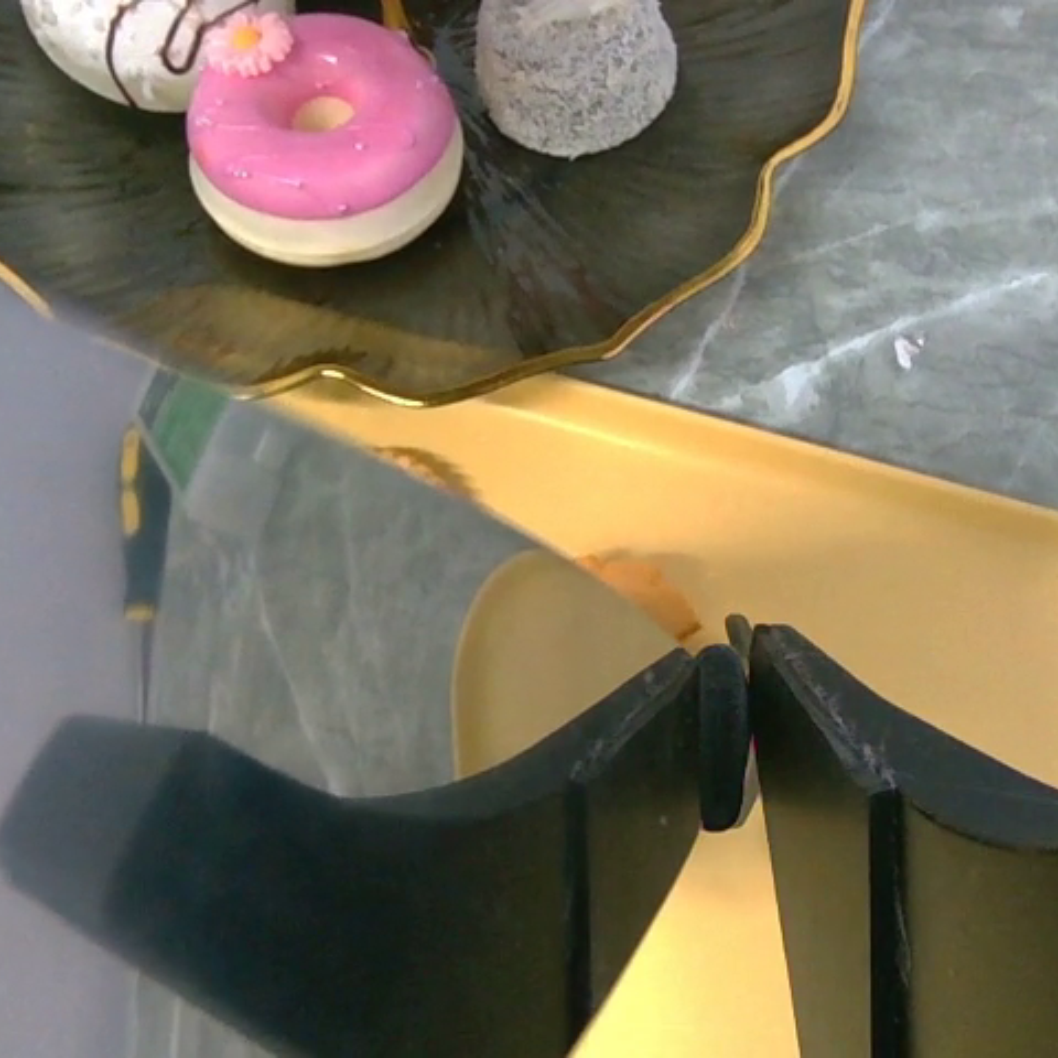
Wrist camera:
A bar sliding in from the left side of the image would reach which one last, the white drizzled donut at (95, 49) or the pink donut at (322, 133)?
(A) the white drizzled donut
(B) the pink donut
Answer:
(B)
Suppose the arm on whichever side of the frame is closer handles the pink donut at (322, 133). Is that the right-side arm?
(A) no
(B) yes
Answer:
(A)
